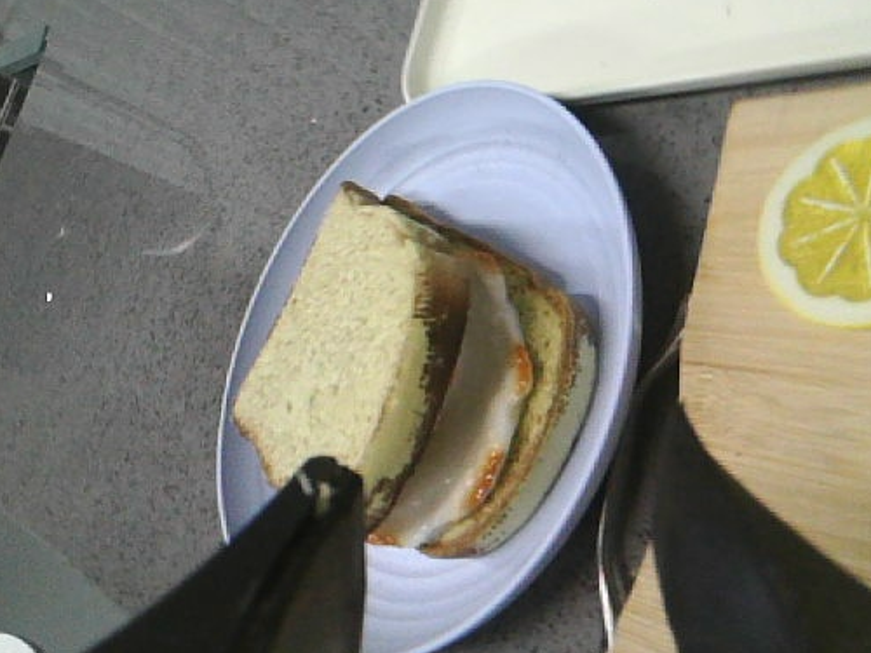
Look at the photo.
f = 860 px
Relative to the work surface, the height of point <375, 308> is 64 mm.
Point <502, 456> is 26 mm above the work surface.
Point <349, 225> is 58 mm above the work surface.
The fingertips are 143 mm off the work surface.
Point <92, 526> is 0 mm above the work surface.
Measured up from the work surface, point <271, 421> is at 50 mm.
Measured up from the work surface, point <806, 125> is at 19 mm.
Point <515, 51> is 0 mm above the work surface.
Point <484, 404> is 29 mm above the work surface.
